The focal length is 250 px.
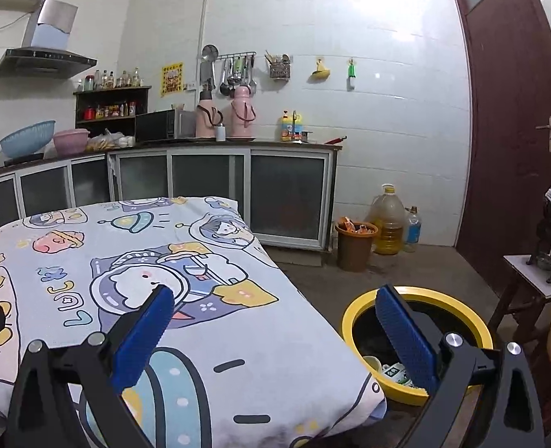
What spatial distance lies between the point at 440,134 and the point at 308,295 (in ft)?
5.28

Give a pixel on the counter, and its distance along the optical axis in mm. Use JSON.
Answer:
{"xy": [194, 150], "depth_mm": 1494}

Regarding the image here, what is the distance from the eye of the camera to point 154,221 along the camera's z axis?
62.3 cm

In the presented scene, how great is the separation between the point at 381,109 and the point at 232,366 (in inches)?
77.36

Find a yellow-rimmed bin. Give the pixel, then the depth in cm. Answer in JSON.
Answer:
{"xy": [448, 321], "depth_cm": 37.4}

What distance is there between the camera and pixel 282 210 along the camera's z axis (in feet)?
4.97

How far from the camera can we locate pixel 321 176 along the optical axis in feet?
4.56

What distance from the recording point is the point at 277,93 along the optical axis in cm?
180.2

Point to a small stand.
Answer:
(540, 276)

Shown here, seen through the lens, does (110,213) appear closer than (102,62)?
Yes

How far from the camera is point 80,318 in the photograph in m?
0.24

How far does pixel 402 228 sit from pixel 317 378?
1760 millimetres

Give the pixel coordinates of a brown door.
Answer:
(520, 112)

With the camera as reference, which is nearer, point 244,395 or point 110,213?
point 244,395

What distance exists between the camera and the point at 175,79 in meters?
1.93

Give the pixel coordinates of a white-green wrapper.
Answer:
[396,371]

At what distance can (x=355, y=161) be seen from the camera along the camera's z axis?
183.1 centimetres

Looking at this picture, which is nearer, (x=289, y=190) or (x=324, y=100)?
(x=289, y=190)

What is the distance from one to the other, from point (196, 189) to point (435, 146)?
6.051ft

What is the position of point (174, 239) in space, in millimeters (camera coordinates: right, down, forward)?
(-224, 35, 522)

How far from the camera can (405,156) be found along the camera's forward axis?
172.4cm

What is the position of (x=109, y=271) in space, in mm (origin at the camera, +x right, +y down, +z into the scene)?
(-291, 87, 365)

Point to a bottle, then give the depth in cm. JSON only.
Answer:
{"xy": [412, 229], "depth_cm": 172.8}
